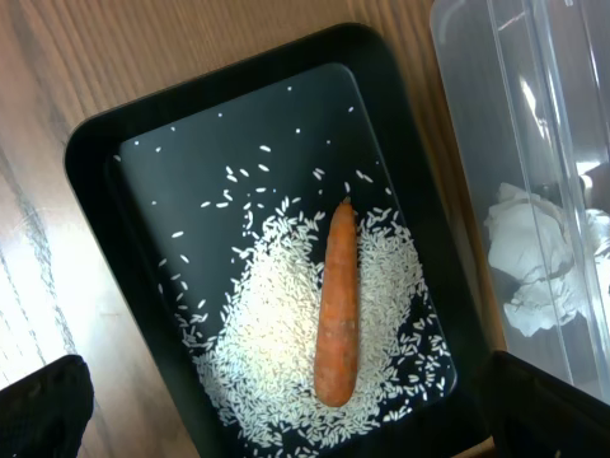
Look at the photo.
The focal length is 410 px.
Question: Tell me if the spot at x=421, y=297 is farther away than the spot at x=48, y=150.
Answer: yes

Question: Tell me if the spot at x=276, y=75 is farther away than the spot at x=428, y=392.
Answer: no

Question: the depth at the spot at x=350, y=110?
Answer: 269 millimetres or so.

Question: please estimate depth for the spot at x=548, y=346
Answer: 286 millimetres.

